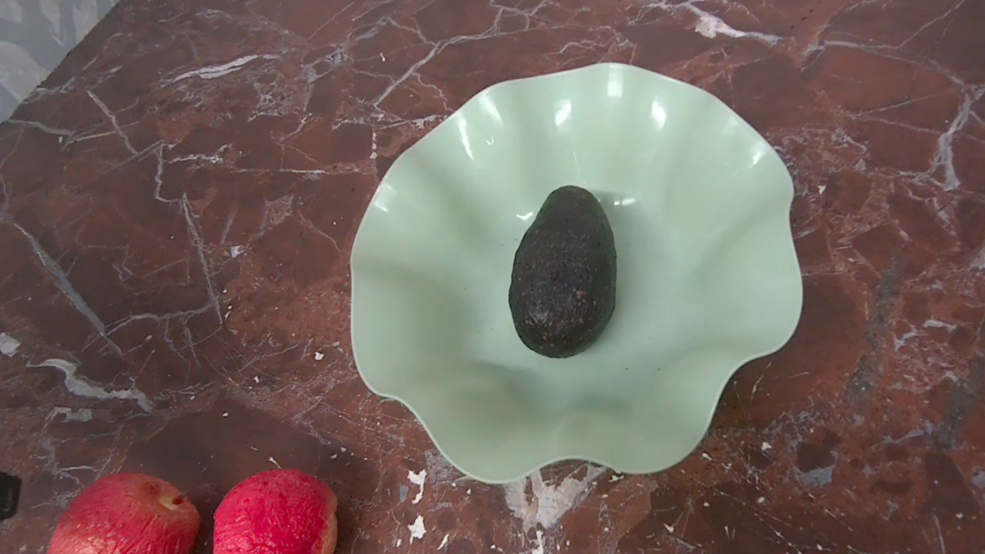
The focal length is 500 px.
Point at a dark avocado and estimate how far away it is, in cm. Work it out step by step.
Location: (563, 274)
Edge pixels: (558, 357), (569, 186)
Size in pixels = sqrt((569 - 558)**2 + (357 - 186)**2) = 171 px
Physical size ~ 9.0 cm
Depth = focal length * physical size / size in pixels = 500 * 9.0 / 171 = 26.3 cm
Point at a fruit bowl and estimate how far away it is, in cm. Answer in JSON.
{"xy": [617, 130], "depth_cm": 30.3}
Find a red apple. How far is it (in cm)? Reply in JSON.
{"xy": [125, 532], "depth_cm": 23.8}
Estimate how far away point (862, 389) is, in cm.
25.7
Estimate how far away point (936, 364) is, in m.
0.26
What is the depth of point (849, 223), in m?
0.30
